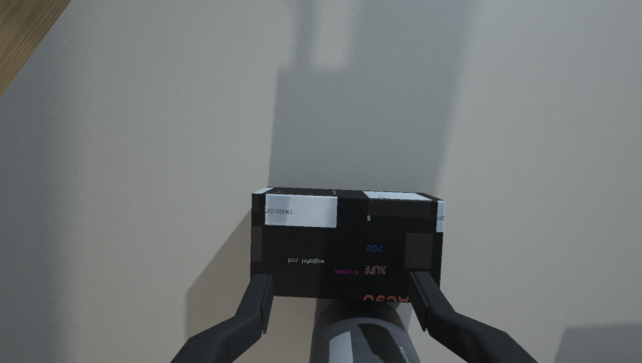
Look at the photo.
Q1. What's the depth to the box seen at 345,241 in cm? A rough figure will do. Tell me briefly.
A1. About 18 centimeters from the camera.

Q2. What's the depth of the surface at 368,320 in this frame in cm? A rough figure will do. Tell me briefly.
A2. It's about 18 centimeters away.

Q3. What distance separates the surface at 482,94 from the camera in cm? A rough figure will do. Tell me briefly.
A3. About 21 centimeters.

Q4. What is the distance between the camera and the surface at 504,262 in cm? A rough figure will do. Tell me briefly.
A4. About 22 centimeters from the camera.

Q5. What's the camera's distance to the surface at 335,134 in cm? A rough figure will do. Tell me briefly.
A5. Depth: 22 centimeters.

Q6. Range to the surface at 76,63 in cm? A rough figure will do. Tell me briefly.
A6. 22 centimeters.

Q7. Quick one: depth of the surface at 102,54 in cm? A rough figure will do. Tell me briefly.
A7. Roughly 22 centimeters from the viewpoint.

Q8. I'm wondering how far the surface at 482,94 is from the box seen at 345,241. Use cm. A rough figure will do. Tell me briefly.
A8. I'd say 14 centimeters.

